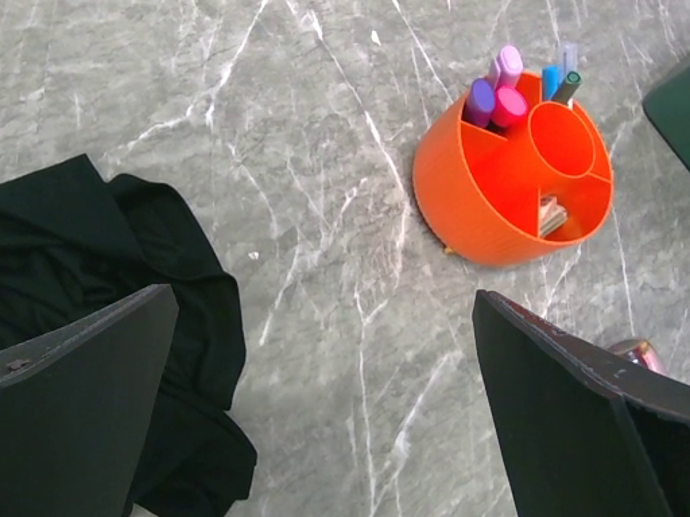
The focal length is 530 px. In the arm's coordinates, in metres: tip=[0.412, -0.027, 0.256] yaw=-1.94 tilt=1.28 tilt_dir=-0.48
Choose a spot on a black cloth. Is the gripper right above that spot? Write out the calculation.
Black cloth: pixel (19, 257)
Where the gripper would land: (213, 381)
Offset right in the picture ≈ -0.125 m
Offset up in the picture ≈ 0.065 m
Picture right, in the arm's axes = (cos(yaw), sin(yaw)) = (cos(-1.94), sin(-1.94)) = (-0.361, -0.933)
Picture up, in the arm's axes = (-sin(yaw), cos(yaw)) = (0.933, -0.361)
Move = offset right × picture right + offset up × picture up = -0.125 × (-0.361, -0.933) + 0.065 × (0.933, -0.361) = (0.106, 0.093) m
New position = tip + move = (0.412, -0.027) + (0.106, 0.093) = (0.518, 0.066) m
Length of the move = √(0.106² + 0.093²) = 0.141 m
Lined up (within 0.02 m)? 0.141 ≥ 0.02, so no
